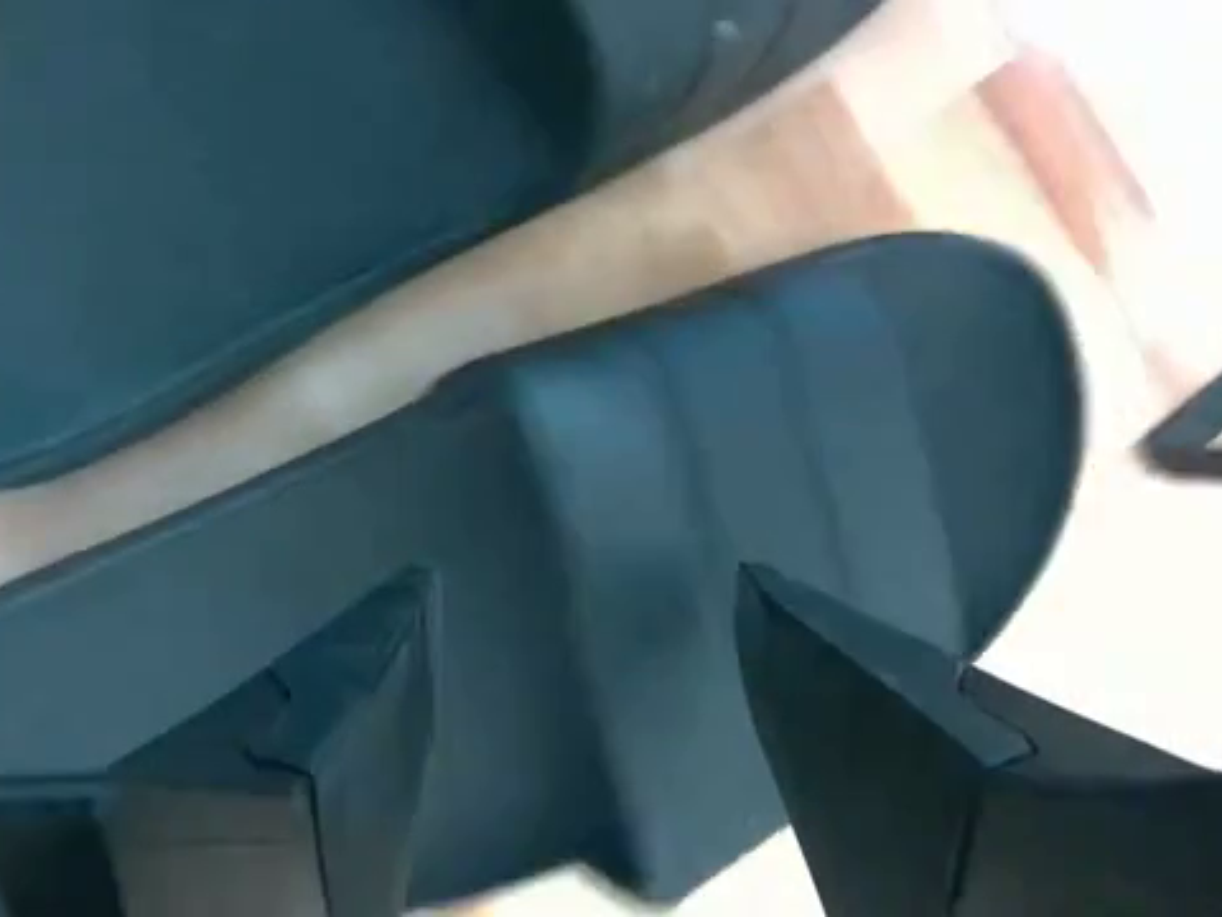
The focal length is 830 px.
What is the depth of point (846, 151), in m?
0.187
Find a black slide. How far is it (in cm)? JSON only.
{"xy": [655, 436], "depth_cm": 13.4}
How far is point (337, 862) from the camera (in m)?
0.065
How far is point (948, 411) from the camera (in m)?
0.173
